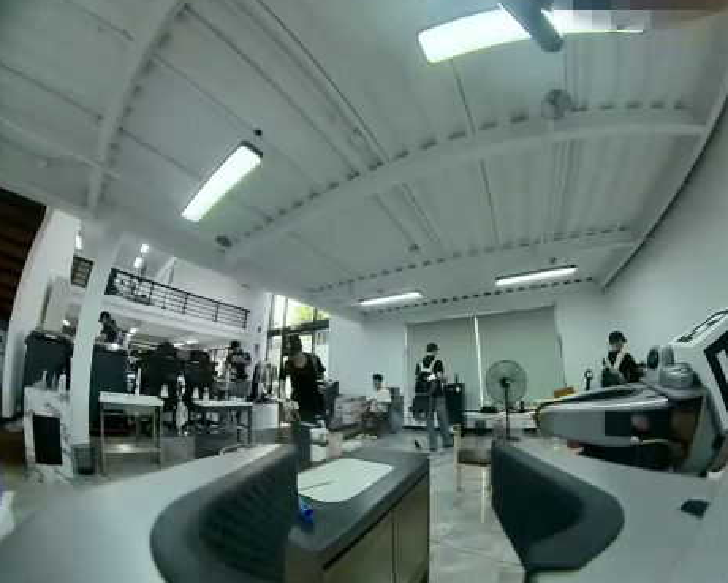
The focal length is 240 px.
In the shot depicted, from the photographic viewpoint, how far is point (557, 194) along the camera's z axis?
6.822ft

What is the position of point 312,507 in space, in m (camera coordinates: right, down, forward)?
(-0.176, 0.622, 0.540)

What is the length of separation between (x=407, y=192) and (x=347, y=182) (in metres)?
0.613

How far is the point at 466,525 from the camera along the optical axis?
4.128ft

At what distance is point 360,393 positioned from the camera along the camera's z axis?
5811mm

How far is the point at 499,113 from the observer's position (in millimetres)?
1488

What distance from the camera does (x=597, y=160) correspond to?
1.550m

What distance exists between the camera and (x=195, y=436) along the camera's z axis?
8.886 ft

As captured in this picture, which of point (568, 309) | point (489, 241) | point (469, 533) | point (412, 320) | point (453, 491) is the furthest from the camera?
point (412, 320)

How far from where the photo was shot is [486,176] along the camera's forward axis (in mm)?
2089

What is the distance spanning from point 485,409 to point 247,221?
5.459 meters

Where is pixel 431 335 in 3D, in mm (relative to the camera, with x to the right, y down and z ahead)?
(1585, 1018, 5458)

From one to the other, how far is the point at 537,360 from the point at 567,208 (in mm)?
3352

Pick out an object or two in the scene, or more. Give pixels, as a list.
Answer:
- squeegee [304, 512]
- cabinet [371, 539]

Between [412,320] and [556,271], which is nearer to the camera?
[556,271]

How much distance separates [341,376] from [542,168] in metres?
6.100

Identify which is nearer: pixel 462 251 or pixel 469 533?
pixel 469 533

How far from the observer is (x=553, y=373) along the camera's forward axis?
384.4 cm
